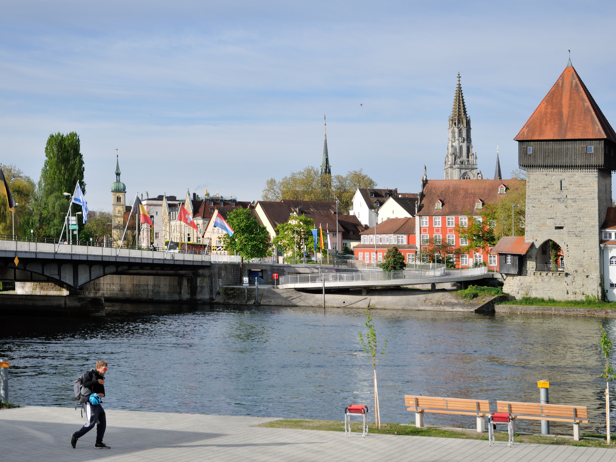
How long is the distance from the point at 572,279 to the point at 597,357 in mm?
28734

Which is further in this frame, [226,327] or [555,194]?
[555,194]

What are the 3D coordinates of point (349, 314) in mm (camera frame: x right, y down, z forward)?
(3890, 7770, 66025)

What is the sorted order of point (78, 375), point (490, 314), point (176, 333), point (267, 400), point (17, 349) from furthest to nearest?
point (490, 314) → point (176, 333) → point (17, 349) → point (78, 375) → point (267, 400)

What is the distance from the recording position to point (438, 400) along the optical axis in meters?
19.3

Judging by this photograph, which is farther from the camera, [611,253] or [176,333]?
[611,253]

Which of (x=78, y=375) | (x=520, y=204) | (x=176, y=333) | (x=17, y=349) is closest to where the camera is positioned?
(x=78, y=375)

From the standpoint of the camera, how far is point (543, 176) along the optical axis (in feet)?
225

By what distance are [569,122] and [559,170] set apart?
4783 millimetres

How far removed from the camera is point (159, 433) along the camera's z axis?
17214mm

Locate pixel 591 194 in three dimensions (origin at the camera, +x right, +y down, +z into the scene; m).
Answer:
(26.59, -3.39, 66.72)

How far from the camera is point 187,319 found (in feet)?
204

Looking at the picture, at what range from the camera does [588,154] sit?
6684 cm

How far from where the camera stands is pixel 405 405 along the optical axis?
25777 mm

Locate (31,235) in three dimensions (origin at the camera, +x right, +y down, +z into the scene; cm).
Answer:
(-3127, 46, 7916)

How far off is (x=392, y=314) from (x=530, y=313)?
12389 mm

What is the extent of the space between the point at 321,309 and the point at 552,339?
27.9 meters

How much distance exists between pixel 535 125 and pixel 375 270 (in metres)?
22.3

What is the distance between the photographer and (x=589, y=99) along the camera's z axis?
225 feet

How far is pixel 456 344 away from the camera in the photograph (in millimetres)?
44031

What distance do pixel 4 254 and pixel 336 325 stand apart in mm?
26185

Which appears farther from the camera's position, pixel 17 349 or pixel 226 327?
pixel 226 327

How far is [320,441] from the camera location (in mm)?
16556
